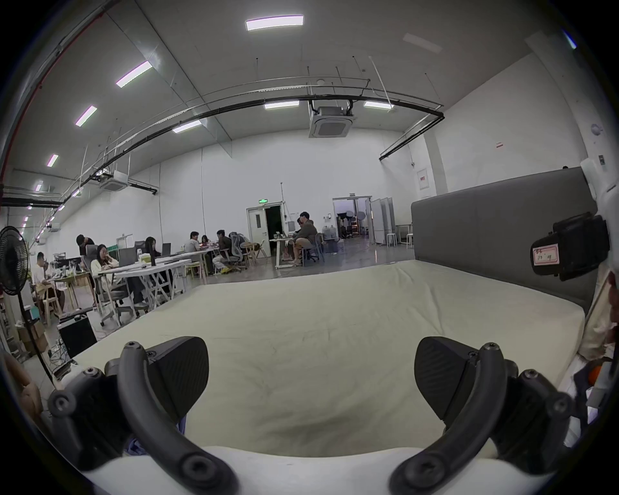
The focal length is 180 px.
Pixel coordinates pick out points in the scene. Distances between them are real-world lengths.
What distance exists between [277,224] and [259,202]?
115.3cm

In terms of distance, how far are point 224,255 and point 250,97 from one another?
4837mm

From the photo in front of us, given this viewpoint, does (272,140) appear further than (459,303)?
Yes

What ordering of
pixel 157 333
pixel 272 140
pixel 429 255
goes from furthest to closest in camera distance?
pixel 272 140, pixel 429 255, pixel 157 333

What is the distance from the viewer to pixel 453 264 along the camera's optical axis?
39.35 inches

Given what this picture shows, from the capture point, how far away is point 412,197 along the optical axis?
756.6cm

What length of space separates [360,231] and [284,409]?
8454 millimetres

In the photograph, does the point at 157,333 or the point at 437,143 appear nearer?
the point at 157,333

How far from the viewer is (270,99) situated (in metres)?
3.044

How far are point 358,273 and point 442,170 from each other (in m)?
8.105

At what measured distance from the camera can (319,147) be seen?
23.076 ft

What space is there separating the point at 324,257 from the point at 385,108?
5984 mm

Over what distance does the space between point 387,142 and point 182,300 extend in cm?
931.1

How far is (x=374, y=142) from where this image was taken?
7195 millimetres

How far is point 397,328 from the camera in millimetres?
535

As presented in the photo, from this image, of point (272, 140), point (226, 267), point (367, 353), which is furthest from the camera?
point (272, 140)

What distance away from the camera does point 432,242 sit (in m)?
1.208

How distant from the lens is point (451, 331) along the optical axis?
42.5 cm

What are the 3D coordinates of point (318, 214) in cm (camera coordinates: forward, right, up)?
(729.7, 33.0, 137.2)

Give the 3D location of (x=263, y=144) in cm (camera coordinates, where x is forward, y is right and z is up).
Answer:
(679.2, -194.3, 434.8)

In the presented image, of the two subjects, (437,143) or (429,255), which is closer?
(429,255)

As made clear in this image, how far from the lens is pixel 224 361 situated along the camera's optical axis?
446 millimetres

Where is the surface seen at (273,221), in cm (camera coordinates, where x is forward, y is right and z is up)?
(717.2, -144.3, 106.3)
